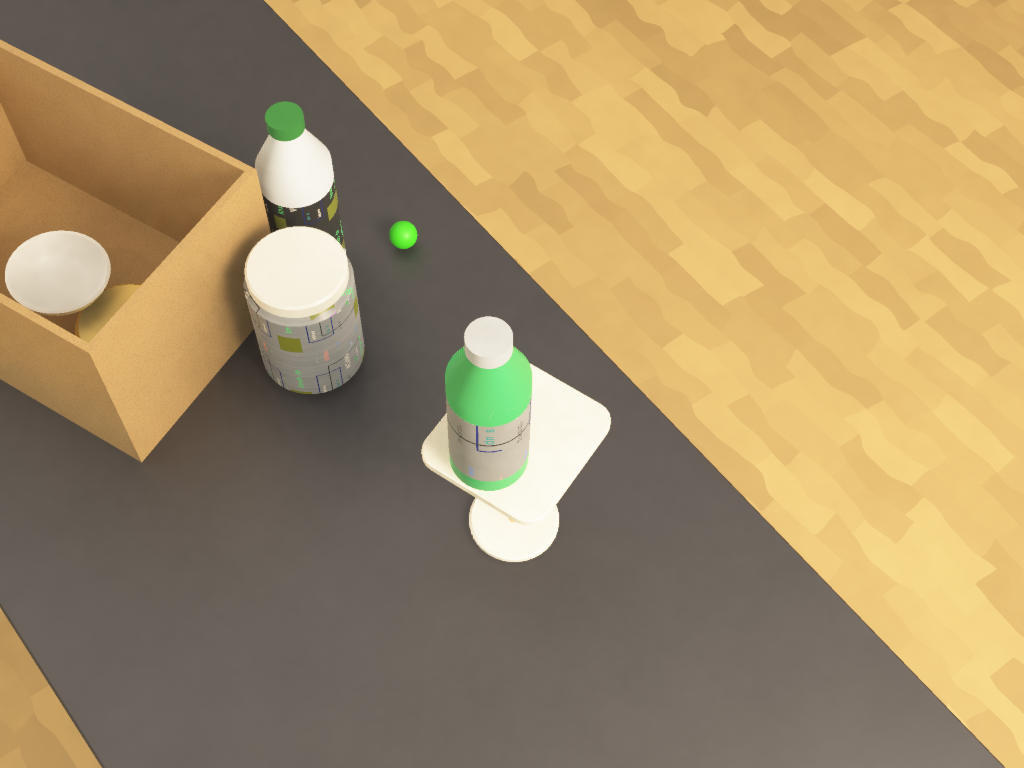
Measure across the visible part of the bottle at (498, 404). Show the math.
Physical size ~ 5.4 cm
Edge pixels: (446, 404), (531, 404)
Size in pixels = 531 - 446 = 85 px
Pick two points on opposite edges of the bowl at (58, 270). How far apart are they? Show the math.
Physical size ~ 7.5 cm
Edge pixels: (58, 231), (58, 315)
Size in pixels = 315 - 231 = 84 px
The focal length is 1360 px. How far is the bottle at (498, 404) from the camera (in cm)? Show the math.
Depth = focal length * physical size / size in pixels = 1360 * 5.4 / 85 = 86.4 cm
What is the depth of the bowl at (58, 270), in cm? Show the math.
Depth = focal length * physical size / size in pixels = 1360 * 7.5 / 84 = 121.4 cm
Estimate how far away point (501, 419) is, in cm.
86.7
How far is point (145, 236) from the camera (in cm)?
124.0
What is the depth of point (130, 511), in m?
1.10
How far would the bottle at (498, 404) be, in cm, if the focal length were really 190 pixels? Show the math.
Depth = focal length * physical size / size in pixels = 190 * 5.4 / 85 = 12.1 cm
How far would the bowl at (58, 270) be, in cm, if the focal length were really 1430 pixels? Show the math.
Depth = focal length * physical size / size in pixels = 1430 * 7.5 / 84 = 127.7 cm
